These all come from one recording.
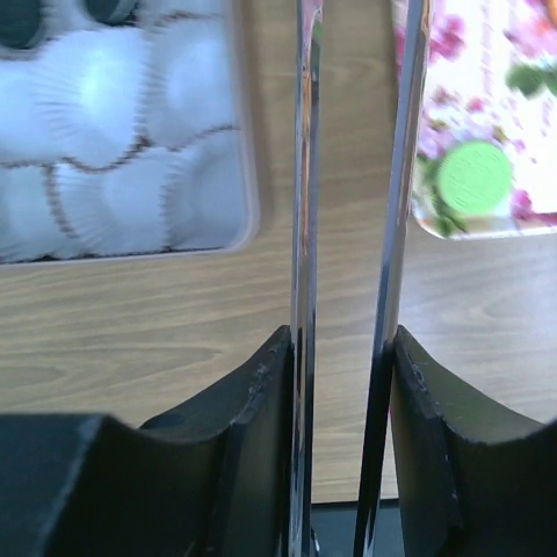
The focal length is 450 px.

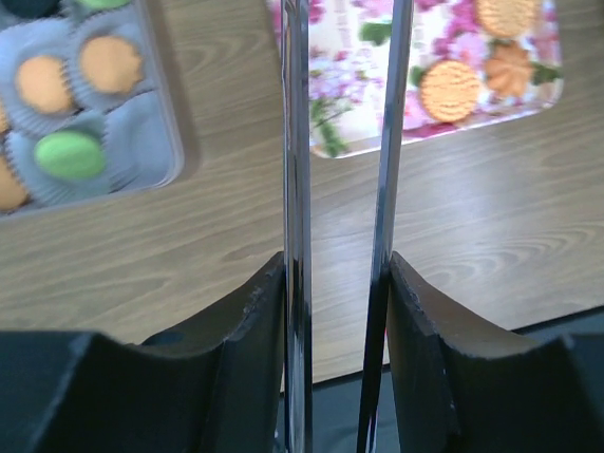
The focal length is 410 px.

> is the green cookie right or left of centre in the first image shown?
Right
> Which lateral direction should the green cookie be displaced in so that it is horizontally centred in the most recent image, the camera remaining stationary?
Right
